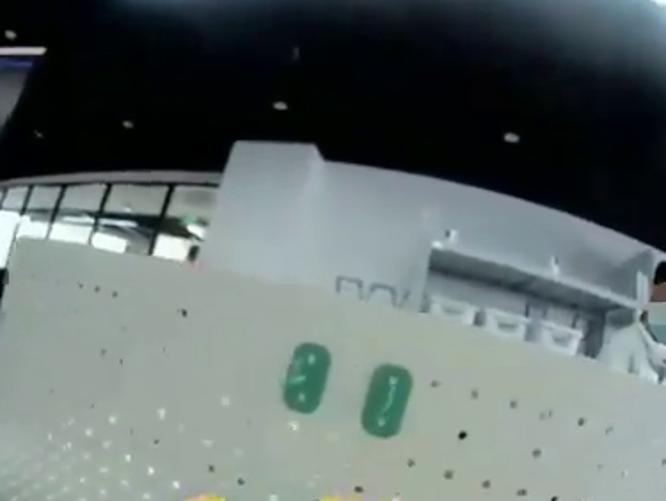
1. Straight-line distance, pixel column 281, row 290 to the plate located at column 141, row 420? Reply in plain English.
The plate located at column 141, row 420 lies at a distance from pixel column 281, row 290 of about 15 cm.
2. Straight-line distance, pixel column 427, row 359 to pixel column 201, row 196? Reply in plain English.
Pixel column 201, row 196 lies at a distance from pixel column 427, row 359 of about 393 cm.
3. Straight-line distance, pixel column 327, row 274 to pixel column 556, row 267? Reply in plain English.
Pixel column 556, row 267 lies at a distance from pixel column 327, row 274 of about 162 cm.
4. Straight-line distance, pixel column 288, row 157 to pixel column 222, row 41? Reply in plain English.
Pixel column 222, row 41 lies at a distance from pixel column 288, row 157 of about 115 cm.
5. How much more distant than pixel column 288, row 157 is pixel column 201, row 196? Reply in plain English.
Pixel column 201, row 196 is farther from the camera than pixel column 288, row 157 by 77 cm.
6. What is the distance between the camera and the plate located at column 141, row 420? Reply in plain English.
Along the camera's viewing axis, the plate located at column 141, row 420 is 24 cm out.
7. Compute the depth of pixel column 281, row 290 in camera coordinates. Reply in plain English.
In camera coordinates, pixel column 281, row 290 has a depth of 25 cm.
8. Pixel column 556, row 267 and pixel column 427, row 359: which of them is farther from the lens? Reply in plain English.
Between pixel column 556, row 267 and pixel column 427, row 359, the more distant from the lens is pixel column 556, row 267.
